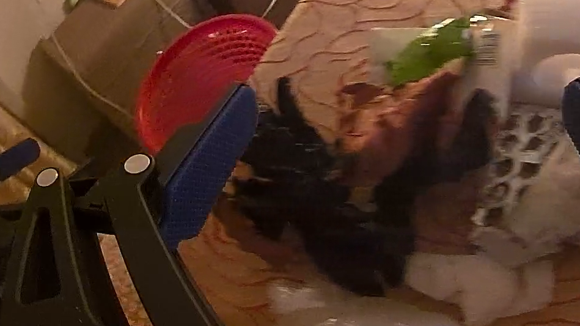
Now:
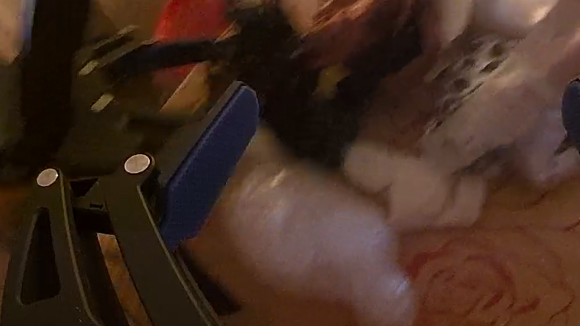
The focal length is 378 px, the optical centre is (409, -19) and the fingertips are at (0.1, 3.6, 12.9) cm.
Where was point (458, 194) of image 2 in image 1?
[527, 282]
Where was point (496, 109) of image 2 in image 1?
[565, 200]
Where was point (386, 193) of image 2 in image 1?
[456, 300]
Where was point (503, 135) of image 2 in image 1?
[575, 225]
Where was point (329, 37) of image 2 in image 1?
[371, 151]
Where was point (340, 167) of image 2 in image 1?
[401, 283]
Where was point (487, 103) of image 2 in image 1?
[554, 195]
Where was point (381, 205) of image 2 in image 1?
[452, 314]
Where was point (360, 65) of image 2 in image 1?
[407, 169]
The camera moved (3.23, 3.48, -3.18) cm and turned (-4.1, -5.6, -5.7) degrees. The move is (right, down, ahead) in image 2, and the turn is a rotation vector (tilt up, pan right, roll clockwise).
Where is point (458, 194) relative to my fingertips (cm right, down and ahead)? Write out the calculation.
In image 1: (527, 282)
Lens distortion: too large to triangulate
Estimated depth ≈ 17.3 cm
Right of the camera ≈ 2.6 cm
Down from the camera ≈ 11.1 cm
Offset = (right, down, depth) − fingertips = (2.6, 11.1, 17.3) − (0.1, 3.6, 12.9) = (2.5, 7.5, 4.4) cm
Would the fingertips close on that exact spot? no
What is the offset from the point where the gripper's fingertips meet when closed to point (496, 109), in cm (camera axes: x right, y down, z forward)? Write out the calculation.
In image 1: (565, 200)
Lens distortion: too large to triangulate
Estimated depth ≈ 17.2 cm
Right of the camera ≈ 4.2 cm
Down from the camera ≈ 6.2 cm
Offset = (right, down, depth) − fingertips = (4.2, 6.2, 17.2) − (0.1, 3.6, 12.9) = (4.1, 2.6, 4.3) cm
Would the fingertips close on that exact spot? no
